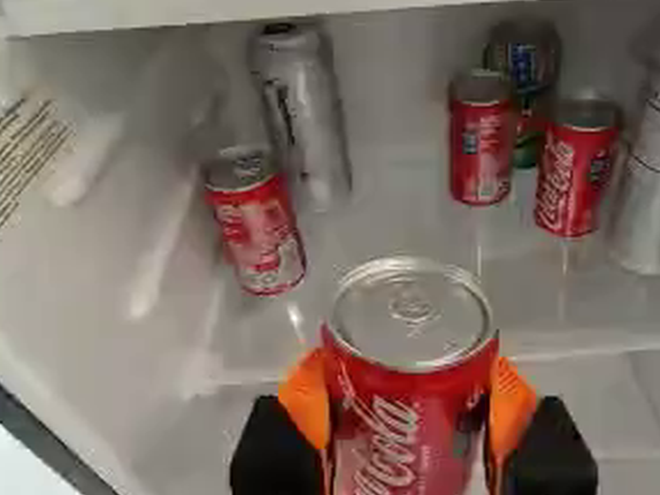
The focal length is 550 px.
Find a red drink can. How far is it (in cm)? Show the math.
Pixel: (254, 212)
Edge pixels: (233, 149), (279, 291)
Apparent size = sqrt((279 - 233)**2 + (291 - 149)**2) = 149 px
Actual size ~ 10.6 cm
Depth = focal length * actual size / apparent size = 550 * 10.6 / 149 = 39.1 cm
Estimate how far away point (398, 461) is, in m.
0.14
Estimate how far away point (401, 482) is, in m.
0.14
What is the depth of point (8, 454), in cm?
75.4
